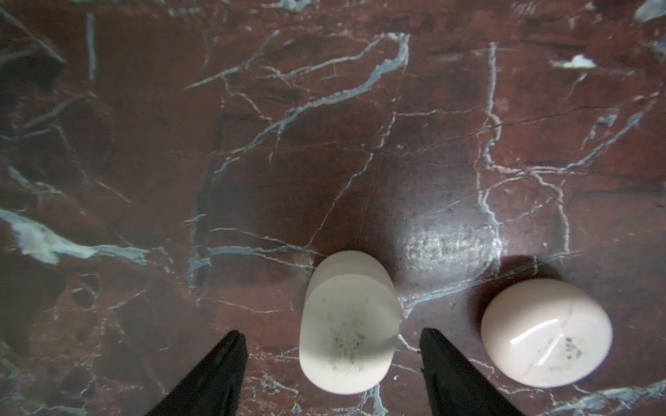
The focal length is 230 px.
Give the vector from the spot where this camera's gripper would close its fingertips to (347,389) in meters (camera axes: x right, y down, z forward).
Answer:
(0.006, 0.025, 0.008)

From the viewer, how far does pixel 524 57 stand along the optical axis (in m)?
0.086

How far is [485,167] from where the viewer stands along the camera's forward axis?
98 mm

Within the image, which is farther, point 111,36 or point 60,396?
point 60,396

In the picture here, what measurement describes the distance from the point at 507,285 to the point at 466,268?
2.3cm

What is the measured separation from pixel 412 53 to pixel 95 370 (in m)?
0.234

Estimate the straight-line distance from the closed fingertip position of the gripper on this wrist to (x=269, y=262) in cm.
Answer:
4.5

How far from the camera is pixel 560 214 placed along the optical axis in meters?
0.103

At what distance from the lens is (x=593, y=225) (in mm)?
104

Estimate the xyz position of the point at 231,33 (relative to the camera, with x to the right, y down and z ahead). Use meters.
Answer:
(-0.038, -0.061, 0.087)

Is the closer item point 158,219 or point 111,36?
point 111,36

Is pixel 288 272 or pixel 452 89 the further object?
pixel 288 272

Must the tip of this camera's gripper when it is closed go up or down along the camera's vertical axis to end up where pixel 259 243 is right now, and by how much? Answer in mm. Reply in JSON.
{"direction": "up", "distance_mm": 34}

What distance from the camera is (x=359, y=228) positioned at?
0.108 m

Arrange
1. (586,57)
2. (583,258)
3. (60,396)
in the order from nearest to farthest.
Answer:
(586,57) → (583,258) → (60,396)

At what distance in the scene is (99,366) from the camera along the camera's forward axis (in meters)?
0.140

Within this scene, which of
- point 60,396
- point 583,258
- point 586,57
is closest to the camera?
point 586,57

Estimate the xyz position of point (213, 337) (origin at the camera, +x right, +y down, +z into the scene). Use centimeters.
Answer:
(-6.7, 6.8, 13.0)

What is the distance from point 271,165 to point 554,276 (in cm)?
14.2

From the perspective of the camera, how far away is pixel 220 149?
0.100 metres

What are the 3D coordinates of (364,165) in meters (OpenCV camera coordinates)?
(0.014, -0.017, 0.100)

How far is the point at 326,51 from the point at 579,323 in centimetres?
14.3

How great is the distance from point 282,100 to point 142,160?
0.068 meters

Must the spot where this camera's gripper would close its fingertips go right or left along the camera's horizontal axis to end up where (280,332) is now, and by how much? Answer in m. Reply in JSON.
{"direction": "left", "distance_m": 0.029}

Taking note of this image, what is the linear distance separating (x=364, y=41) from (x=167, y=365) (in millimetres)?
189

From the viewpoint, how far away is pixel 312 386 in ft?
0.454

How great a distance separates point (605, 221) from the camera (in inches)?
4.05
